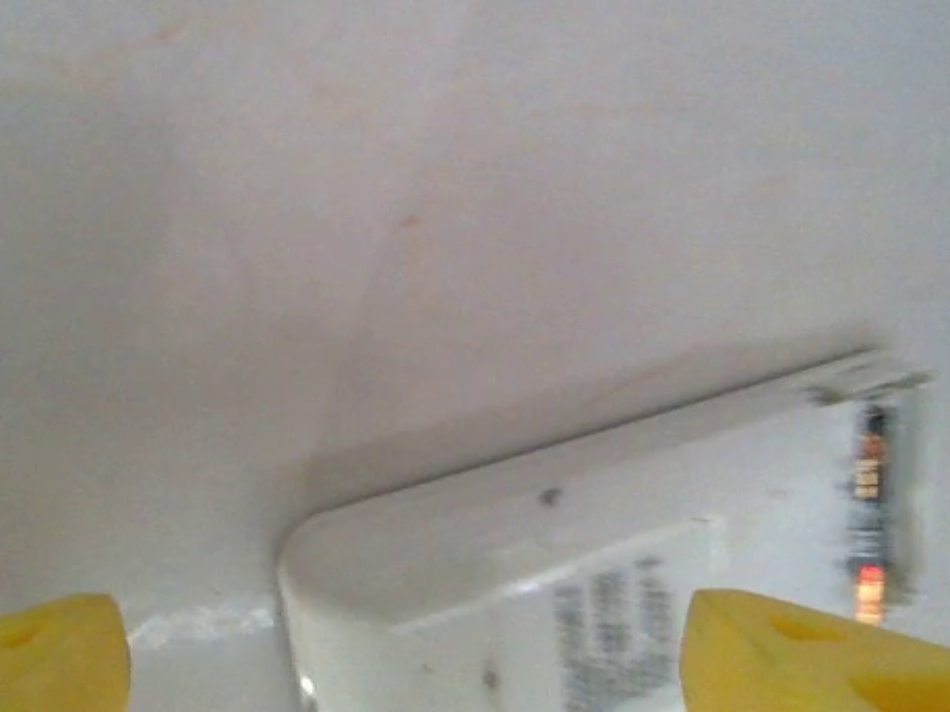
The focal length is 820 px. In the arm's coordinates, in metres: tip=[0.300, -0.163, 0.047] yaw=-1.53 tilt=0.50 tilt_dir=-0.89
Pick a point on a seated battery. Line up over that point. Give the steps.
Seated battery: pixel (870, 586)
Going straight down, the gripper lands at: (353, 573)
Offset right in the image ≈ 0.103 m
Offset up in the image ≈ -0.024 m
Image right, in the arm's axes = (cos(yaw), sin(yaw)) = (cos(-1.53), sin(-1.53)) = (0.041, -0.999)
Image up, in the arm's axes = (-sin(yaw), cos(yaw)) = (0.999, 0.041)
Move = offset right * image right + offset up * image up = 0.103 * (0.041, -0.999) + (-0.024) * (0.999, 0.041) = (-0.020, -0.104) m
Goal = tip + move = (0.300, -0.163) + (-0.020, -0.104) = (0.280, -0.267) m
Length of the move = sqrt((-0.020)^2 + (-0.104)^2) = 0.106 m
Lined up already (within 0.02 m)? 0.106 >= 0.02, so no
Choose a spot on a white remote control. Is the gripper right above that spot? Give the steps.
White remote control: pixel (555, 632)
Going straight down, the gripper lands at: (353, 573)
Offset right in the image ≈ 0.029 m
Offset up in the image ≈ -0.013 m
Image right, in the arm's axes = (cos(yaw), sin(yaw)) = (cos(-1.53), sin(-1.53)) = (0.041, -0.999)
Image up, in the arm's axes = (-sin(yaw), cos(yaw)) = (0.999, 0.041)
Move = offset right * image right + offset up * image up = 0.029 * (0.041, -0.999) + (-0.013) * (0.999, 0.041) = (-0.012, -0.030) m
Goal = tip + move = (0.300, -0.163) + (-0.012, -0.030) = (0.288, -0.193) m
Length of the move = sqrt((-0.012)^2 + (-0.030)^2) = 0.032 m
Lined up (within 0.02 m)? 0.032 >= 0.02, so no
